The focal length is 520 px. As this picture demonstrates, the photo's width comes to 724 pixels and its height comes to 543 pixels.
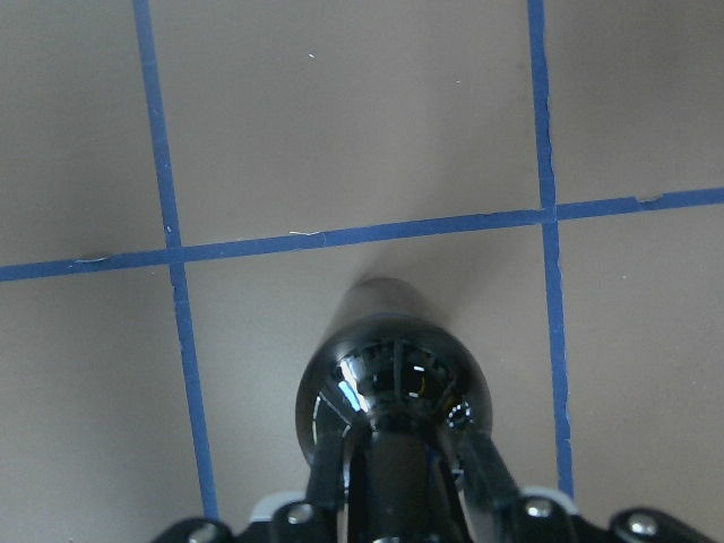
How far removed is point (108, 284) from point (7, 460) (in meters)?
0.147

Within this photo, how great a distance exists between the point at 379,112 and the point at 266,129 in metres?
0.072

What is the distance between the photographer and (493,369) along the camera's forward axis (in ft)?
1.126

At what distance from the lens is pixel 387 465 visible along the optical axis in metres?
0.136

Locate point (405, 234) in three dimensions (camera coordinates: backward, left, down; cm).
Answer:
(-33.6, -2.4, -2.1)

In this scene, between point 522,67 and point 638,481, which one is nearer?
point 522,67

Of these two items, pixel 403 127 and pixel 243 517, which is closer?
pixel 403 127

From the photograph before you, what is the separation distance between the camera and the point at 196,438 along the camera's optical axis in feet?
1.163

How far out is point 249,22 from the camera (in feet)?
1.065

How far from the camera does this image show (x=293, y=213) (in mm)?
336

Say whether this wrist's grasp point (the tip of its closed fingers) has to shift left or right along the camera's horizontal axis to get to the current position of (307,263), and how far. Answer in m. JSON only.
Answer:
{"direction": "left", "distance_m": 0.051}

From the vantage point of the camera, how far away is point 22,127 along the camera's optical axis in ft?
1.100

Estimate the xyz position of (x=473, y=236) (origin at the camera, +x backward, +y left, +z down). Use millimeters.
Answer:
(-335, -67, -20)

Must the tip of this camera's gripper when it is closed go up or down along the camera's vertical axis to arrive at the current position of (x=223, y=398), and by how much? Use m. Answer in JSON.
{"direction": "down", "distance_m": 0.028}

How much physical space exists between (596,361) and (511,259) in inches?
3.45

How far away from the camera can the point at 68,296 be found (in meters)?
0.346

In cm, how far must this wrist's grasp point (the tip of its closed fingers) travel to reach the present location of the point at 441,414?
2.4

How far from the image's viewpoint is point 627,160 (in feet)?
1.073

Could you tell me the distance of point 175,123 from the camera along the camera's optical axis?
332mm

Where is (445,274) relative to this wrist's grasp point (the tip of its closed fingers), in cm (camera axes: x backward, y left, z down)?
(-17.8, -3.8, -5.6)

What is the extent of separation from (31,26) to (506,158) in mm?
312

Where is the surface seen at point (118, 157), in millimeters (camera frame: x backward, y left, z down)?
(-336, 161, -71)

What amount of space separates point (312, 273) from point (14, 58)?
0.770 ft

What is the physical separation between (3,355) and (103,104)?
7.19 inches
